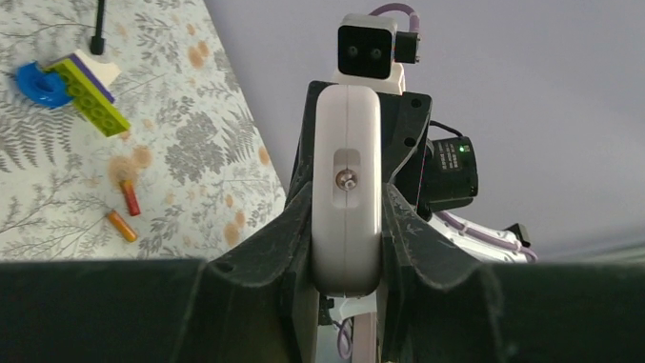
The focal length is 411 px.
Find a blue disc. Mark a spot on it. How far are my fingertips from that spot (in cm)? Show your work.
Where the fingertips would meet: pixel (354, 190), depth ≈ 14.9 cm
Blue disc: pixel (40, 83), depth ≈ 40.2 cm
Ahead = object depth - fingertip depth = 40.2 - 14.9 = 25.3 cm
Right of the fingertips ≈ -31.5 cm
Down from the fingertips ≈ -7.4 cm
Straight-line distance = √(ahead² + right² + down²) = √(25.3² + (-31.5)² + (-7.4)²) = 41.1 cm
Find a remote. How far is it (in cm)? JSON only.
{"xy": [347, 182], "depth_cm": 10.0}
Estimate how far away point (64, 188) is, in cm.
40.9
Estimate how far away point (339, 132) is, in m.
0.102
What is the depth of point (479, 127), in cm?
81.9
